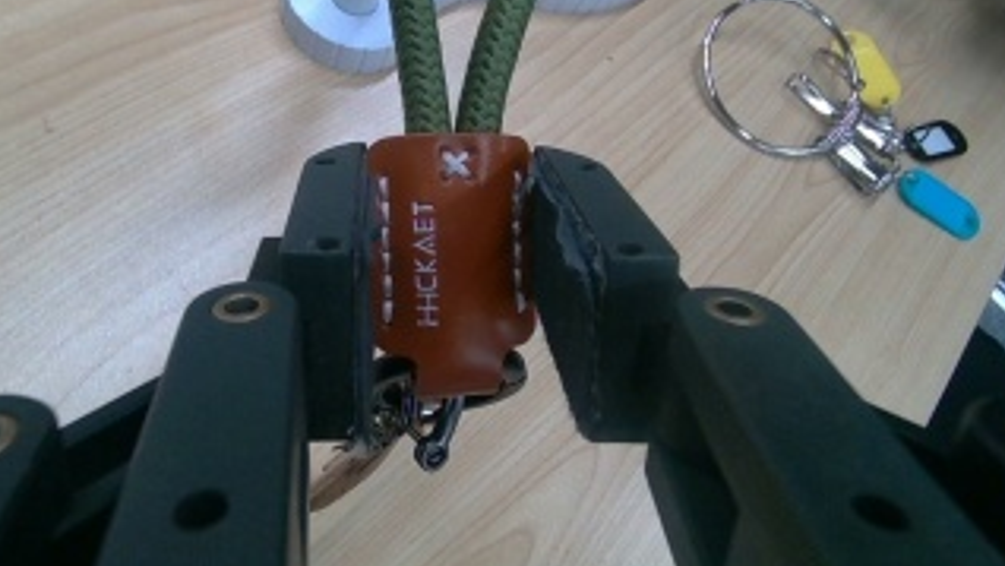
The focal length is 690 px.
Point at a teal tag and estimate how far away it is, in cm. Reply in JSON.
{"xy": [930, 197], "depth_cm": 34.3}
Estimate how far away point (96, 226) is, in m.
0.227
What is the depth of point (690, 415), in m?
0.073
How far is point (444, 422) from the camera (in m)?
0.109
